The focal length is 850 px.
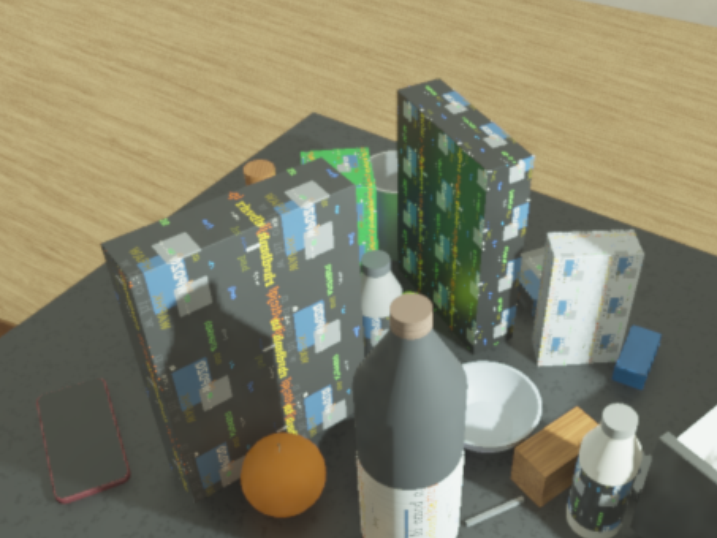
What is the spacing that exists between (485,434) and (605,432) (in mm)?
195

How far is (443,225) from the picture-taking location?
0.94m

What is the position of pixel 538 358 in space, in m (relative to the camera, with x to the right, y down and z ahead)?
(0.206, 0.102, 0.955)

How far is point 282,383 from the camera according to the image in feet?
2.71

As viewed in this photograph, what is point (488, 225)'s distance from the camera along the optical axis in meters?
0.85

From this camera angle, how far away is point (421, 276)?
1036 mm

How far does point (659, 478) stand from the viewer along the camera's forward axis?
28.26 inches

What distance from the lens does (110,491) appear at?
2.834 feet

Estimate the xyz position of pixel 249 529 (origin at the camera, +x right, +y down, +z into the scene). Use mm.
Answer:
(-103, 249, 822)

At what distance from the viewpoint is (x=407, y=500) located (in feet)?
2.21

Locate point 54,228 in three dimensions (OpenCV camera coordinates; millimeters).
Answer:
(-788, -103, 2339)

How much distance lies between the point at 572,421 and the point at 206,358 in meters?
0.36

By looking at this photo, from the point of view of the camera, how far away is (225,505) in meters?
0.84

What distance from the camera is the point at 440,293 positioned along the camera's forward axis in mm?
1003
